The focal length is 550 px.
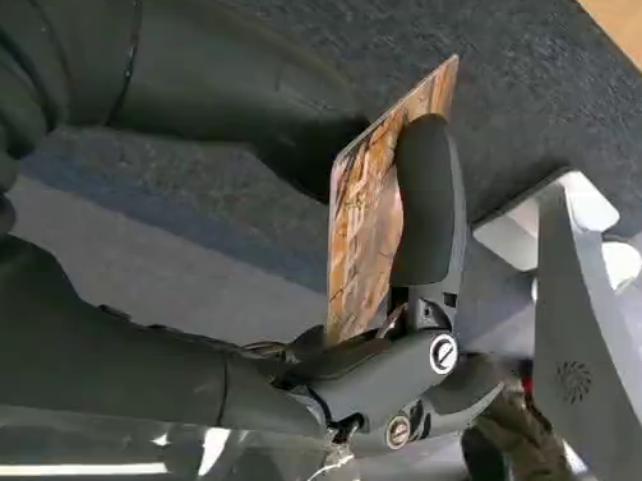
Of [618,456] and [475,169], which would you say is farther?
[475,169]

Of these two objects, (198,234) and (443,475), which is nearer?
(198,234)

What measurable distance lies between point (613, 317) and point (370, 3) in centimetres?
87.7

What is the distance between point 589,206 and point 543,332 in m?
0.420

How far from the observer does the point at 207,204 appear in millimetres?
1412

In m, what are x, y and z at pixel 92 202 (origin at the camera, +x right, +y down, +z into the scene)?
(-0.531, -0.091, 1.386)

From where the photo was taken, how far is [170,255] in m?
1.548

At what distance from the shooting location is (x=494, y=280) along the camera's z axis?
67.22 inches

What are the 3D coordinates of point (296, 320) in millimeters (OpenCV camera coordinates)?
(-72, 262, 1838)

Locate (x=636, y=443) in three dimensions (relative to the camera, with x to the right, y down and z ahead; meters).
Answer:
(0.577, 0.374, 0.942)

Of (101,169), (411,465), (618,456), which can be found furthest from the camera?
(411,465)

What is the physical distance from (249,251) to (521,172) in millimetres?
759

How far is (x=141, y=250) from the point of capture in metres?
1.529

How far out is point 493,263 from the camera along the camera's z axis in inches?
64.69

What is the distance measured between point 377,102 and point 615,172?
0.693 m

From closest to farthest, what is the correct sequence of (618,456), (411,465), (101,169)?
1. (618,456)
2. (101,169)
3. (411,465)

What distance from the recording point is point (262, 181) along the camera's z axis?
136.2 cm

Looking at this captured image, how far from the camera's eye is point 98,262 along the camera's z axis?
1.553 metres

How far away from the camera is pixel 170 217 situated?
56.75 inches

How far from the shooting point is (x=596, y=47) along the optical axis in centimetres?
109.7

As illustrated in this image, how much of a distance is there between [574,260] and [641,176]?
1.237 feet

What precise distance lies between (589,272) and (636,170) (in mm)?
357

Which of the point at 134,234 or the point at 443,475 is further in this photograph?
the point at 443,475
